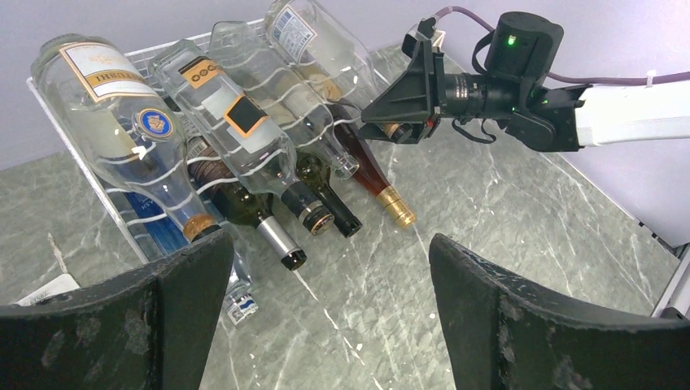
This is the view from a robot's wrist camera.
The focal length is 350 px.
<question>If the black cap at column 293, row 260 were pushed farther away from the gripper in the camera view, which side of the gripper would it end up on, right or left?</question>
<answer>Left.</answer>
<question>If objects in the photo were listed from top to bottom, which of the black cap at column 293, row 260 or the black-capped bottle at column 312, row 168 would come earlier?</question>
<answer>The black-capped bottle.</answer>
